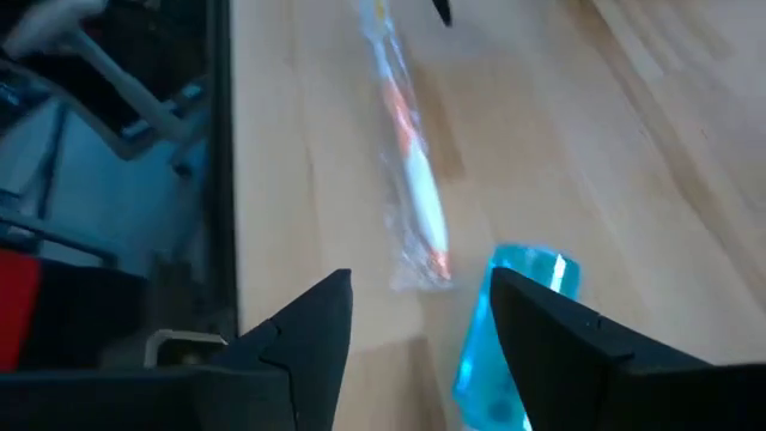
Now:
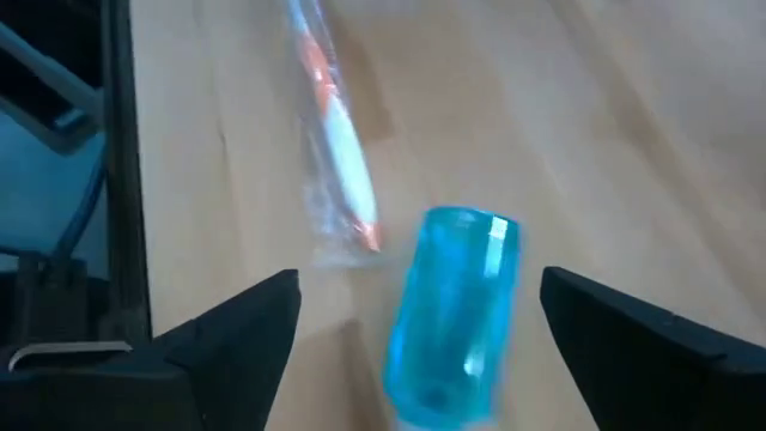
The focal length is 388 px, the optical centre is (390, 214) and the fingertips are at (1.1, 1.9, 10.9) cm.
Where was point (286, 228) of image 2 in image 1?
[367, 250]
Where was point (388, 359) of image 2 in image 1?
[458, 375]
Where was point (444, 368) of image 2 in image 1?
[507, 385]
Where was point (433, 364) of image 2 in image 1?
[498, 381]
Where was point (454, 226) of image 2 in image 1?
[520, 261]
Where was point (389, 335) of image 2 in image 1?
[460, 355]
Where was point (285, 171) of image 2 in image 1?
[368, 200]
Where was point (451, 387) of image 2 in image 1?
[514, 402]
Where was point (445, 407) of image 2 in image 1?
[509, 419]
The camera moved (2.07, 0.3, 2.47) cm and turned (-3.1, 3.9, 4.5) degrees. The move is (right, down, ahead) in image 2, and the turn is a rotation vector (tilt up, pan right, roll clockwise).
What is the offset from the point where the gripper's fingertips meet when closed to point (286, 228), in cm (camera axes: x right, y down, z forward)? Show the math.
Same point in image 1: (367, 250)
Lens distortion: small
Without the rotation = (367, 250) rotated by (3.1, -3.9, -4.5) degrees = (343, 232)
Shift in x = 343 - 286 = 57 px
Pixels from centre = 343 - 390 = -47 px
Depth = (focal length × move right - pixels from centre × move ahead) / shift = (388 × 2.07 - (-47) × 2.47) / 57 = (803.16 - (-116.09)) / 57 = 919.25 / 57 = 16.1 cm
Right of the camera = (x - centre x) × depth / focal length = (286 - 390) × 16.1 / 388 = -4.3 cm
Down from the camera = (y - centre y) × depth / focal length = (228 - 214) × 16.1 / 388 = 0.6 cm
From the fingertips = (right, down, depth) - fingertips = (-4.3, 0.6, 16.1) - (1.1, 1.9, 10.9) = (-5.4, -1.3, 5.2) cm
Would closing now pinch that exact spot? no
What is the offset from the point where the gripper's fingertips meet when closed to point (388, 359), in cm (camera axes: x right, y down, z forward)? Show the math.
Same point in image 1: (458, 375)
Lens distortion: small
Without the rotation = (458, 375) rotated by (3.1, -3.9, -4.5) degrees = (441, 345)
Shift in x = 441 - 388 = 53 px
Pixels from centre = 441 - 390 = 51 px
Depth = (focal length × move right - pixels from centre × move ahead) / shift = (388 × 2.07 - 51 × 2.47) / 53 = (803.16 - 125.97) / 53 = 677.19 / 53 = 12.8 cm
Right of the camera = (x - centre x) × depth / focal length = (388 - 390) × 12.8 / 388 = -0.1 cm
Down from the camera = (y - centre y) × depth / focal length = (359 - 214) × 12.8 / 388 = 4.8 cm
From the fingertips = (right, down, depth) - fingertips = (-0.1, 4.8, 12.8) - (1.1, 1.9, 10.9) = (-1.2, 2.9, 1.9) cm
Would closing now pinch that exact spot? no
